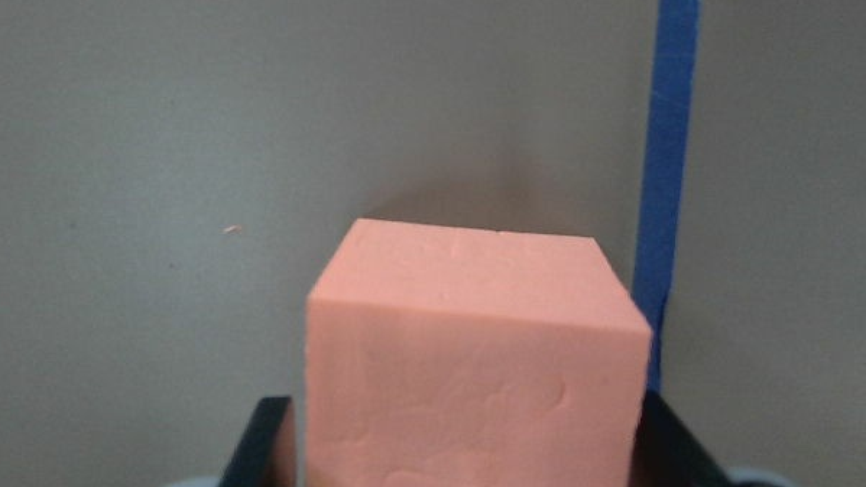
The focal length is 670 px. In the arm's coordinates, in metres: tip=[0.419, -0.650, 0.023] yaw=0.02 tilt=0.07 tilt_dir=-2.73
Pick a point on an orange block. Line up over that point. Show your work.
Orange block: at (479, 357)
Where the gripper would land: (456, 421)
Gap right in the picture: about 0.005 m
Gap up in the picture: about 0.033 m
Picture right, in the arm's axes = (cos(yaw), sin(yaw)) = (cos(0.02), sin(0.02)) = (1.000, 0.020)
Picture up, in the arm's axes = (-sin(yaw), cos(yaw)) = (-0.020, 1.000)
Move = gap right * picture right + gap up * picture up = 0.005 * (1.000, 0.020) + 0.033 * (-0.020, 1.000) = (0.004, 0.033) m
Goal = tip + move = (0.419, -0.650) + (0.004, 0.033) = (0.423, -0.617) m
Length of the move = sqrt(0.004^2 + 0.033^2) = 0.033 m
Lined up already (within 0.02 m)? 0.033 >= 0.02, so no
